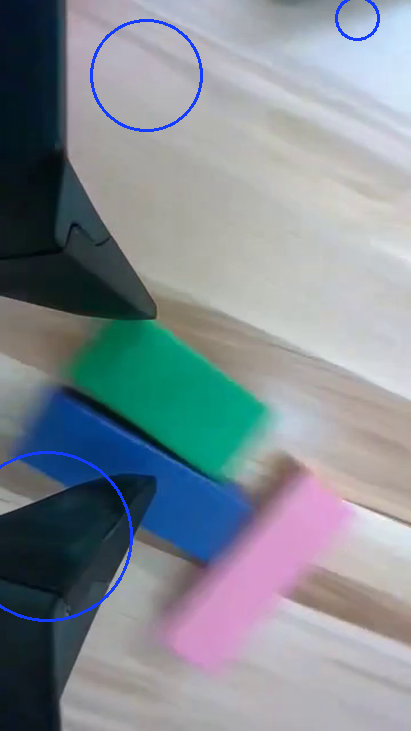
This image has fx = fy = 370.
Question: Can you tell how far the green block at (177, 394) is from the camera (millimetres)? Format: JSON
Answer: {"answer_mm": 112}

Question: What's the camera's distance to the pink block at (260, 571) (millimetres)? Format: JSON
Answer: {"answer_mm": 125}

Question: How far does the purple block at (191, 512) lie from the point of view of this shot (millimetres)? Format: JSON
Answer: {"answer_mm": 117}

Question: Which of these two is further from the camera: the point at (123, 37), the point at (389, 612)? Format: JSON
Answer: {"answer": "point at (389, 612)"}

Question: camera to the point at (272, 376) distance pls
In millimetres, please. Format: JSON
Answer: {"answer_mm": 129}

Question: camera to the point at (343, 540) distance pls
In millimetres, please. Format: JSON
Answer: {"answer_mm": 137}

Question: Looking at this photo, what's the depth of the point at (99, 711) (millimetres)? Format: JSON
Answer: {"answer_mm": 137}

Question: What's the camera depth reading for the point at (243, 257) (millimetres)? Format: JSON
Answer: {"answer_mm": 124}

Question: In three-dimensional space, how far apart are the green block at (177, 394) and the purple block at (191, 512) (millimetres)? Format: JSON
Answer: {"answer_mm": 38}

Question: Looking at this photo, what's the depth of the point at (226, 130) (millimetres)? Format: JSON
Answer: {"answer_mm": 120}

